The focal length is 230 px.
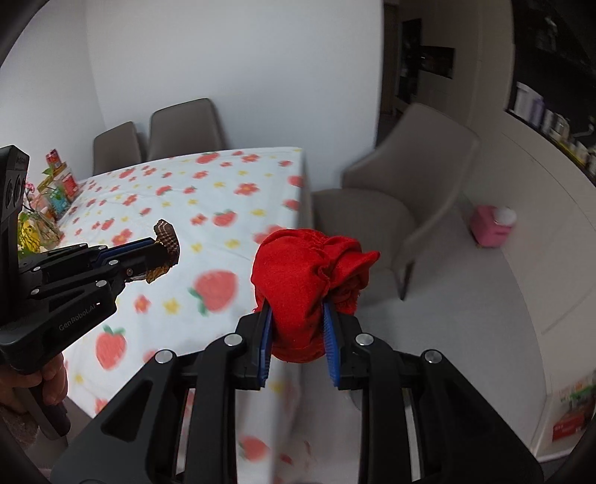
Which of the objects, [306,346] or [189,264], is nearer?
[306,346]

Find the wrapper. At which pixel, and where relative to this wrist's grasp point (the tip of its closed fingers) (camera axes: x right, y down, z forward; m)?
(166, 238), offset (-0.106, -0.037, 0.032)

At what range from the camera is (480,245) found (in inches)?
49.67

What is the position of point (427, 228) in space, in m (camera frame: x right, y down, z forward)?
(0.419, -0.034, 0.657)

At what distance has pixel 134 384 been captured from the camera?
4.7 cm

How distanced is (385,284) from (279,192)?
929 mm

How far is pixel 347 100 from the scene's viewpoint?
39.43 inches

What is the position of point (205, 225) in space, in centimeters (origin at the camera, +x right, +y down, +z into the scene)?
(-18.8, -2.8, 44.1)

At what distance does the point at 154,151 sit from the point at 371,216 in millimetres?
1187

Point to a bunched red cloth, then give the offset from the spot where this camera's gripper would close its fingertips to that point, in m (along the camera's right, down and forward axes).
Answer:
(298, 272), offset (-0.001, -0.021, -0.026)

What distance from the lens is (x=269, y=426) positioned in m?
0.199

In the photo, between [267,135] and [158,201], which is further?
[267,135]

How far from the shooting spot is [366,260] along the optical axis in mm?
118

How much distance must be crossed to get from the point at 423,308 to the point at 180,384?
4.146 ft

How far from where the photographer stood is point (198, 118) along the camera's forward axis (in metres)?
1.008

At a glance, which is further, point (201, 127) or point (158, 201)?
point (201, 127)

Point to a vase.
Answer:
(46, 228)

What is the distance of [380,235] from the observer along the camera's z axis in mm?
813

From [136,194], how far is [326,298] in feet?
2.318

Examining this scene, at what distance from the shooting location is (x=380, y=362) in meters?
0.064
